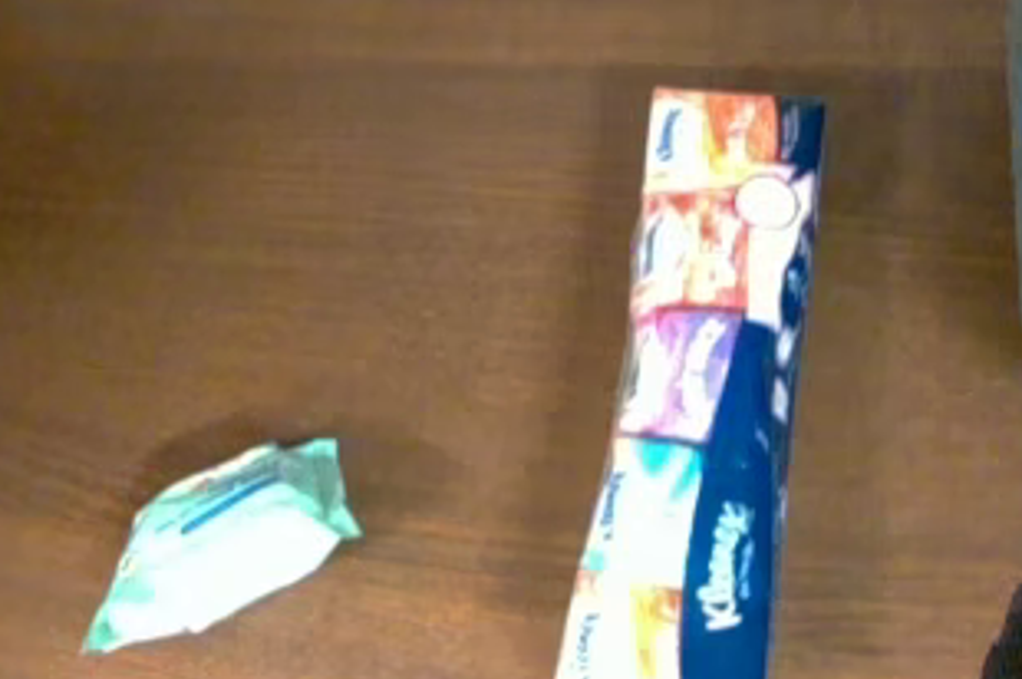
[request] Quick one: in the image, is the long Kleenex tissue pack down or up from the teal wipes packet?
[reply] down
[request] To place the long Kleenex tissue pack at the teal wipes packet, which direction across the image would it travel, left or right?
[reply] left
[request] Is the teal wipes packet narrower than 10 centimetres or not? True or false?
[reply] true
